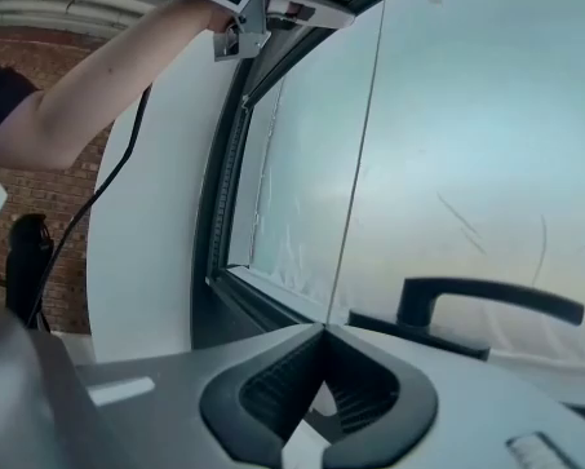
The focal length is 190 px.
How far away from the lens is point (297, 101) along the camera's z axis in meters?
0.39

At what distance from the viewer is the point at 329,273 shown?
0.26 metres

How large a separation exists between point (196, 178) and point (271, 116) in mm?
230

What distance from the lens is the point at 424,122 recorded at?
0.524 ft

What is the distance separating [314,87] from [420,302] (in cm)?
42.1

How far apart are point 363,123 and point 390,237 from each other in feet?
0.53

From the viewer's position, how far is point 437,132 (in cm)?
14.8

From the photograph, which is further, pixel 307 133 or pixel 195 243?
pixel 195 243

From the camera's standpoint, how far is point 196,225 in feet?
1.42

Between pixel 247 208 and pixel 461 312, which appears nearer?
pixel 461 312

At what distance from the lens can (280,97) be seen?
0.44m

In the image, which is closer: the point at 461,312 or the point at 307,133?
the point at 461,312

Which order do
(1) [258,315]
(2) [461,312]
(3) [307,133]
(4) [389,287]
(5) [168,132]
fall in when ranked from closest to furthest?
1. (2) [461,312]
2. (4) [389,287]
3. (1) [258,315]
4. (3) [307,133]
5. (5) [168,132]

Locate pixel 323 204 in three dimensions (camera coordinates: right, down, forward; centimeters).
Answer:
(4.5, -4.4, 28.2)

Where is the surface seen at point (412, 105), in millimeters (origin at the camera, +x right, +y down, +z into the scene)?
(132, -149, 170)

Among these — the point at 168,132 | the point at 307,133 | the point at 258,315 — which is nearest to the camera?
the point at 258,315

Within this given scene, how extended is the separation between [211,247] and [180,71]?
43.5cm

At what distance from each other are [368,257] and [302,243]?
0.414 feet

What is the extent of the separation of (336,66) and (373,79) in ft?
0.40

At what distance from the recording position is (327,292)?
10.05 inches

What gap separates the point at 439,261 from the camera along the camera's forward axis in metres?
0.14

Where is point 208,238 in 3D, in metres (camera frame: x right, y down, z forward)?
(-0.186, 0.009, 0.427)

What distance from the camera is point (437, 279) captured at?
0.12 meters
